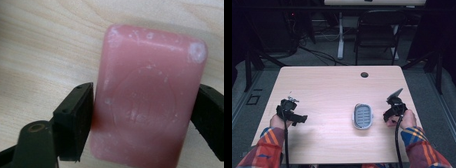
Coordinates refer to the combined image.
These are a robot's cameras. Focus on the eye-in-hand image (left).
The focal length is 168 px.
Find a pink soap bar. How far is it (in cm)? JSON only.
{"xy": [149, 95], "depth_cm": 7.3}
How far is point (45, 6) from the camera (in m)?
0.109
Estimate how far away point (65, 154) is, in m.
0.071
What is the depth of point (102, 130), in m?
0.079
